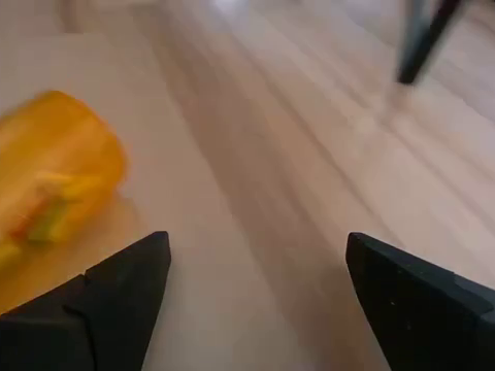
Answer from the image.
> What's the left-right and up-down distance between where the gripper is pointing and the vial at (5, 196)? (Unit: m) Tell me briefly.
Move 0.071m left and 0.022m up to align with the vial at (5, 196).
